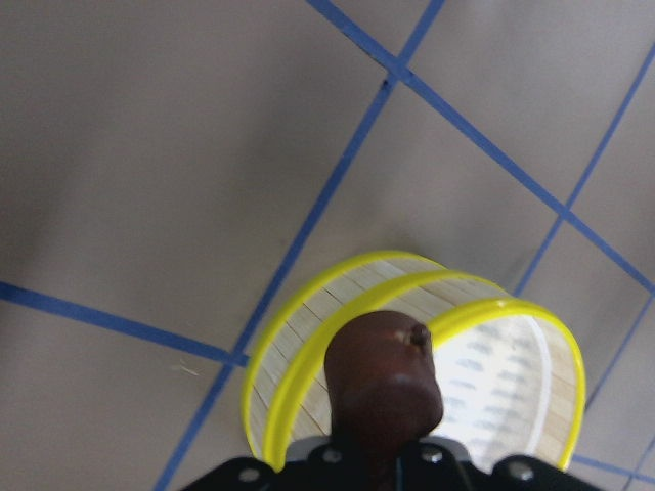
### Who's farther from the camera here, point [591, 217] or point [210, 149]?
a: point [210, 149] b: point [591, 217]
b

### Point [262, 155] closer than point [333, 426]?
a: Yes b: No
b

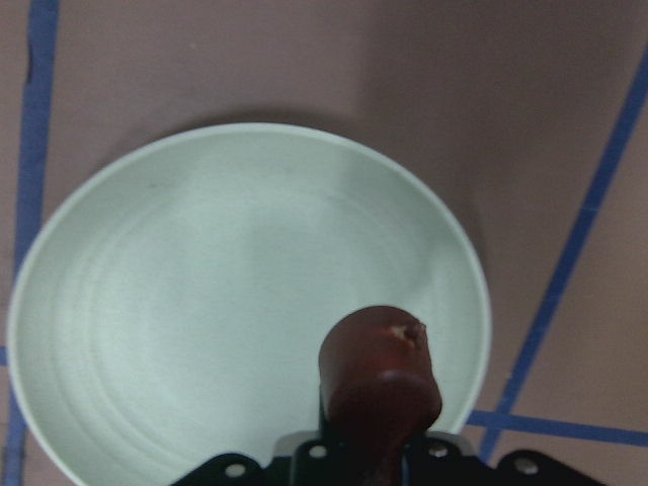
### Who's farther from the camera here, point [578, 175] or point [496, 472]?
a: point [496, 472] b: point [578, 175]
b

### Point [161, 151] closer than point [130, 314]?
a: Yes b: No
a

